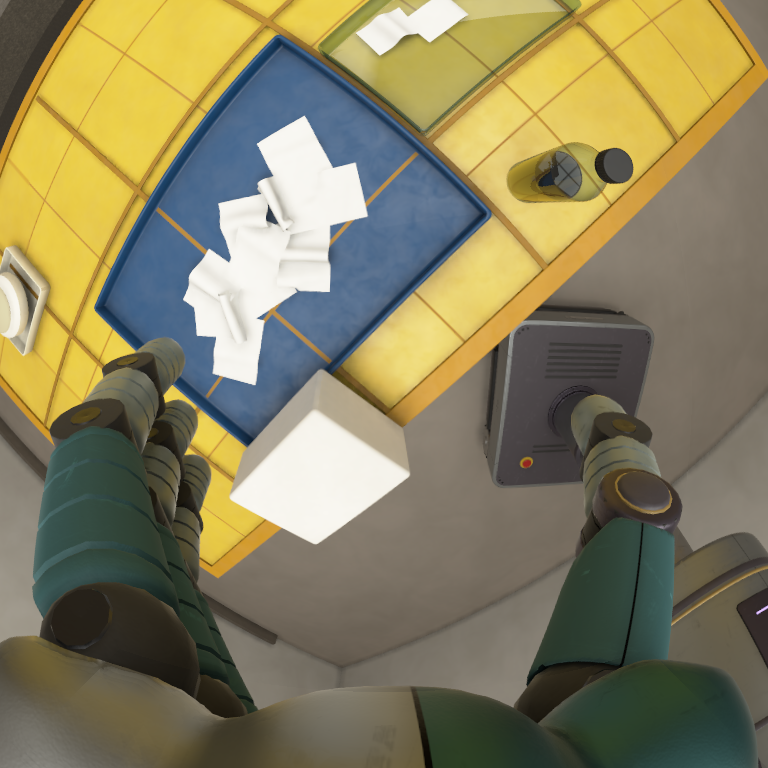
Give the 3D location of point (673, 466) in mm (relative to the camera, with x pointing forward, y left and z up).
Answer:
(1632, -1514, -432)

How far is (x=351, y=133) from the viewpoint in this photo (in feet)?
1.712

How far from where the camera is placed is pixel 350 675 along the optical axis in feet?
8.155

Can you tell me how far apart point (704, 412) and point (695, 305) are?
1.910 ft

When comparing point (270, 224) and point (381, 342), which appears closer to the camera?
point (270, 224)

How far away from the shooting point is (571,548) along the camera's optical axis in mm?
1887

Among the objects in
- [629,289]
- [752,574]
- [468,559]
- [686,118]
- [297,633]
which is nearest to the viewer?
[752,574]

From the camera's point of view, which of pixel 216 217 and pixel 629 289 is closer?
pixel 216 217

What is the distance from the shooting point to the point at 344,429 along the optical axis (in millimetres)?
571

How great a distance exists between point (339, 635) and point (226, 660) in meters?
2.829

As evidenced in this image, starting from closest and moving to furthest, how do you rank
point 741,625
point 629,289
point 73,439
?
point 73,439
point 741,625
point 629,289

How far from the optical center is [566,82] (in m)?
0.459

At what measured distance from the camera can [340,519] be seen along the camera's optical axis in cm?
67.0

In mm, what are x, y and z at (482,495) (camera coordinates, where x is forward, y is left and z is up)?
(1737, -458, -519)

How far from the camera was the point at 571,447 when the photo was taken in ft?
3.492

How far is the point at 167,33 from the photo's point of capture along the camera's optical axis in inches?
17.01

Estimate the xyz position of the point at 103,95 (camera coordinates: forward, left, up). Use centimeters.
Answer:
(47.7, 54.9, 56.4)

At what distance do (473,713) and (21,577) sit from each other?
8.957 feet

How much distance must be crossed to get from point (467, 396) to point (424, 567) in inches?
41.68

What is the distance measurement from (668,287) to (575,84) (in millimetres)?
1175

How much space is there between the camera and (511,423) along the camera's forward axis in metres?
1.251

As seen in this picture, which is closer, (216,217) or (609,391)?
(216,217)

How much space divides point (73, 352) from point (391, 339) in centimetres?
74.1
